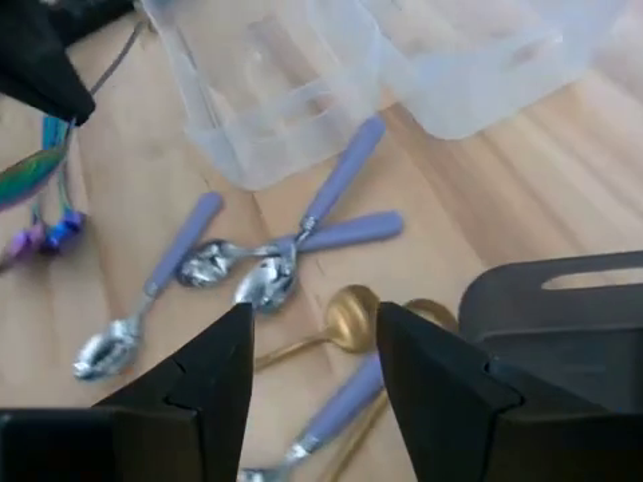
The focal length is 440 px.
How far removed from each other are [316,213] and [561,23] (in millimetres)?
235

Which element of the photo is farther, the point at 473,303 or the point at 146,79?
the point at 146,79

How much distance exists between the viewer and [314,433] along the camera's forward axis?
24.8 cm

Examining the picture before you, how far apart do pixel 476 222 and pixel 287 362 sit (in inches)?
6.00

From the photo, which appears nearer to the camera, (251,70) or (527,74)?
(527,74)

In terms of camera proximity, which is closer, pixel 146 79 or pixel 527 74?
pixel 527 74

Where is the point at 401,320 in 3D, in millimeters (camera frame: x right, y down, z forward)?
(17, 17, 95)

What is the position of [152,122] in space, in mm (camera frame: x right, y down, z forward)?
(-163, -114, 403)

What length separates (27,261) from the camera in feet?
1.17

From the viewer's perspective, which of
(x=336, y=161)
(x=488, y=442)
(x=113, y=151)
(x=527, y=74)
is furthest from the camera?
(x=113, y=151)

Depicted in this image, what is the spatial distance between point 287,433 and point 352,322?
0.08m

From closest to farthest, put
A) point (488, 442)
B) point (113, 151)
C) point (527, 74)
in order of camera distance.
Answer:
point (488, 442), point (527, 74), point (113, 151)

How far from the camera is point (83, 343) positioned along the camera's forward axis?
312mm

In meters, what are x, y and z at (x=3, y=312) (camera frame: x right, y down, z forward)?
(-0.269, 0.061, 0.340)

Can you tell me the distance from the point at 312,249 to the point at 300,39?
22.0cm

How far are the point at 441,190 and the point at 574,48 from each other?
0.442ft

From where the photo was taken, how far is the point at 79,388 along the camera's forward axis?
29.6 cm

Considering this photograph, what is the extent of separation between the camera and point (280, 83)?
15.22 inches

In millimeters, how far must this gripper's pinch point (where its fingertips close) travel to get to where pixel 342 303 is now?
164

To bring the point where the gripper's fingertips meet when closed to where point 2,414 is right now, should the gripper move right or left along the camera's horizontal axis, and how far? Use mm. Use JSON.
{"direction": "left", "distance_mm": 25}

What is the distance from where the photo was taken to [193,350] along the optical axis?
74mm

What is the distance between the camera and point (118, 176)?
1.249ft

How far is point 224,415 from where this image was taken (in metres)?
0.07

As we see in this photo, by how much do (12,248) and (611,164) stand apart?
1.481 ft

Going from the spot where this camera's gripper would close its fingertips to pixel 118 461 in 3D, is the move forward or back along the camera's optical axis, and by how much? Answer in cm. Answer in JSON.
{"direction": "back", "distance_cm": 7.6}

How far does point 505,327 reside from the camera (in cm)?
25.9

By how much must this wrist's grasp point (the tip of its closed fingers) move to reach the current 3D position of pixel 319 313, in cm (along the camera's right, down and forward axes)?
(-0.2, 2.9, 17.7)
